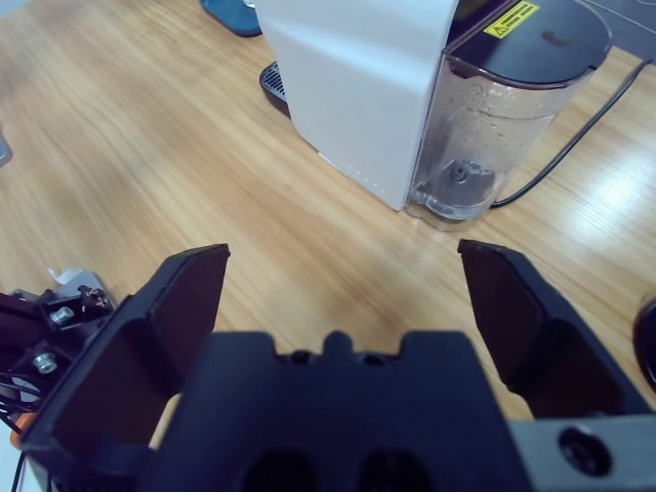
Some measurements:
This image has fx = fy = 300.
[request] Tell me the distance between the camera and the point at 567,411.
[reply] 0.071 m
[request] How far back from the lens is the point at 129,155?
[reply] 0.386 m
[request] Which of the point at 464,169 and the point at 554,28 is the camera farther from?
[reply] the point at 464,169
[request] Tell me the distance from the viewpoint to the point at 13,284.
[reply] 0.322 m
